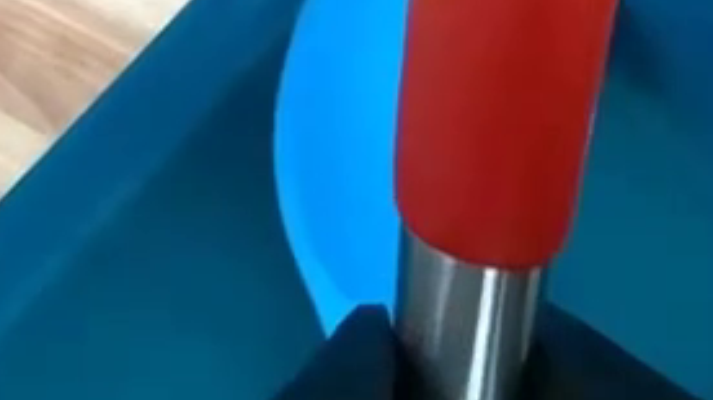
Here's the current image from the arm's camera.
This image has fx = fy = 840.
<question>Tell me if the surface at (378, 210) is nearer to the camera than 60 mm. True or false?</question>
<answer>False.</answer>
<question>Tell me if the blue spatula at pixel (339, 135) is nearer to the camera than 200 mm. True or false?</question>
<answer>True.</answer>
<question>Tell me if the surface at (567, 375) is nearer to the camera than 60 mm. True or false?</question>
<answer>False.</answer>
